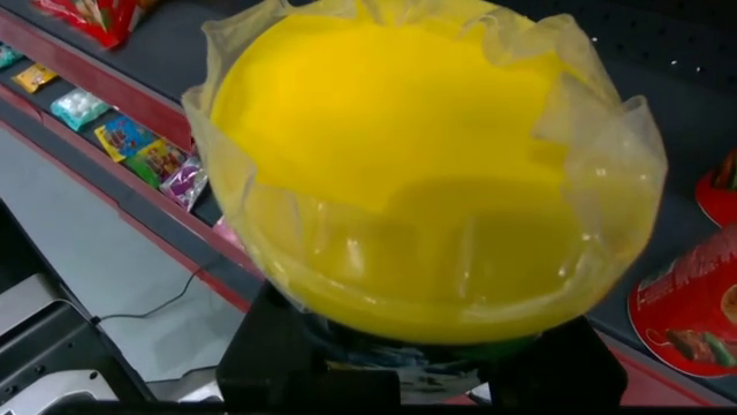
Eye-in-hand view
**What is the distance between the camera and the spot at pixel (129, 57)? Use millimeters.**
around 417 millimeters

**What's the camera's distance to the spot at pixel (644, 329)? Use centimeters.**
around 23.5 centimeters

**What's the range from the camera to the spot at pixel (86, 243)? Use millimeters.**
around 1316 millimeters

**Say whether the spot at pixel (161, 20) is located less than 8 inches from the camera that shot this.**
no

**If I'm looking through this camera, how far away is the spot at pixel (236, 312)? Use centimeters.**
around 118.2 centimeters

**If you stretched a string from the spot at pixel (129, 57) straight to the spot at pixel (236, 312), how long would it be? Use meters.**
around 0.919 meters

